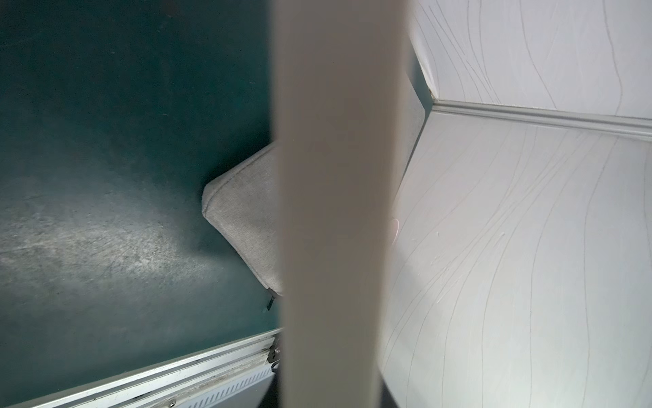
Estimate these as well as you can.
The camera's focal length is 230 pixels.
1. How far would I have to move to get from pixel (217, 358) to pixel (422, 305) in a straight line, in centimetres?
I get 59.8 centimetres.
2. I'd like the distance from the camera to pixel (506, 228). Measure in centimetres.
About 63.4 centimetres.
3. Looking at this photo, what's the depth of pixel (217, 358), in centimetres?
Around 40.6 centimetres.
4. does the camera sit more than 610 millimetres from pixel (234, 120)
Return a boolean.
false
